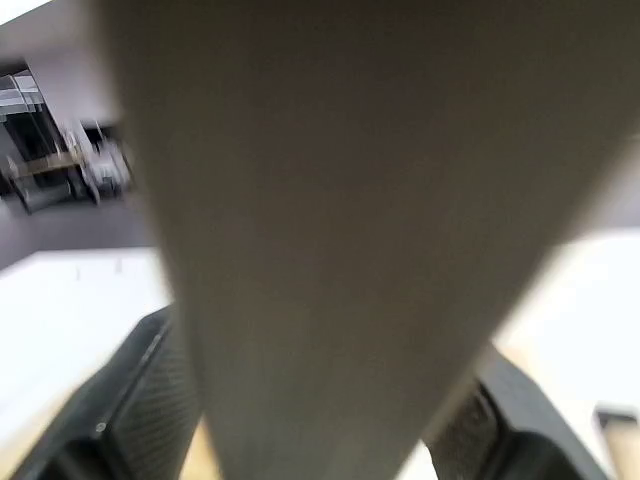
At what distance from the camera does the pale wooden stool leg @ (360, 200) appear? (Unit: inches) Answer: The pale wooden stool leg @ (360, 200) sits about 1.8 inches away.
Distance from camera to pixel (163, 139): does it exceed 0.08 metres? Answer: No
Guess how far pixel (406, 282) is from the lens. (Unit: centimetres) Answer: I'd say 5.2 centimetres.
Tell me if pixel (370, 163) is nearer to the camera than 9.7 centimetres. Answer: Yes
